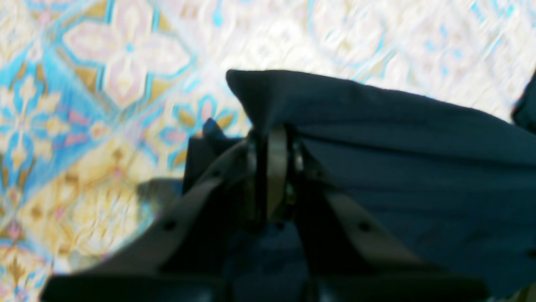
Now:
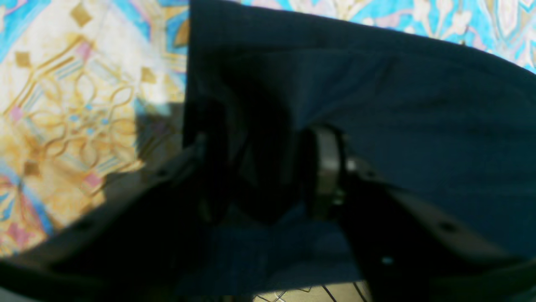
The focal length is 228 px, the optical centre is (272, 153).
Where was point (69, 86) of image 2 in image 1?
[102, 196]
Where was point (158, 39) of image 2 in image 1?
[163, 164]
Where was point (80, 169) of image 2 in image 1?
[99, 248]
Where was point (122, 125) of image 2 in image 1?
[132, 218]
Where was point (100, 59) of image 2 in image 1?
[125, 179]
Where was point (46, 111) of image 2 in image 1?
[83, 211]
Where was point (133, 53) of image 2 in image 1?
[145, 174]
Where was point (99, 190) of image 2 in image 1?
hidden
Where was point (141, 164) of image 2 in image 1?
hidden
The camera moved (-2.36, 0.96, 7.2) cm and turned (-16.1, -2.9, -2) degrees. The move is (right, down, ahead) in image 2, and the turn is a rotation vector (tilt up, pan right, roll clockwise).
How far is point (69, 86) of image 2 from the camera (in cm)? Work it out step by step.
Same point in image 1: (102, 196)
Lens distortion: small
Without the rotation = (102, 196) rotated by (16.1, 2.9, 2) degrees = (121, 125)
Disparity in x = 121 - 69 = 52 px
Pixels from centre = 121 - 272 = -151 px
Depth = (focal length * move right - pixels from centre * move ahead) / disparity = (228 * (-2.36) - (-151) * 7.2) / 52 = (-538.08 - (-1087.2)) / 52 = 549.12 / 52 = 10.6 cm
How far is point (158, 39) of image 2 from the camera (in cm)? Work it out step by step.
Same point in image 1: (163, 164)
Lens distortion: small
Without the rotation = (163, 164) rotated by (16.1, 2.9, 2) degrees = (175, 96)
Disparity in y = 96 - 39 = 57 px
Pixels from centre = 96 - 153 = -57 px
Depth = (focal length * move down - pixels from centre * move ahead) / disparity = (228 * 0.96 - (-57) * 7.2) / 57 = (218.88 - (-410.4)) / 57 = 629.28 / 57 = 11.0 cm
